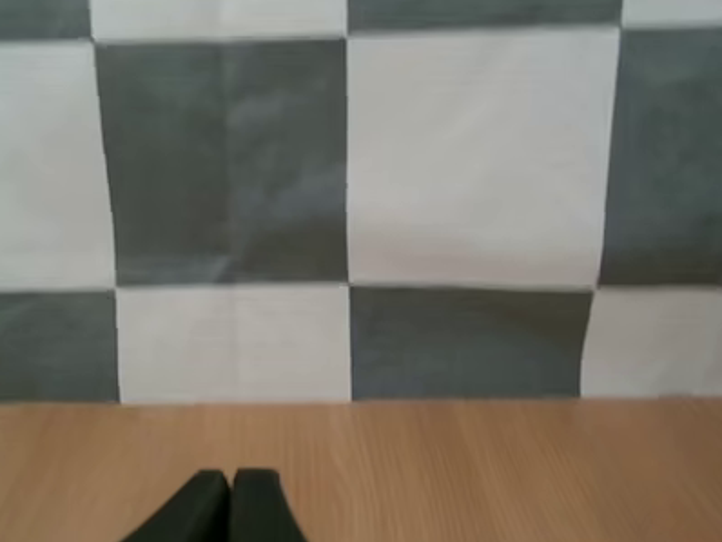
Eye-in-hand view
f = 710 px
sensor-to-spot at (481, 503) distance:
38 cm
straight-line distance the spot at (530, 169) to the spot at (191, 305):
23 cm
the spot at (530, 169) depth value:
43 cm
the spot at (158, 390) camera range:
47 cm
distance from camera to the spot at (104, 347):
46 cm
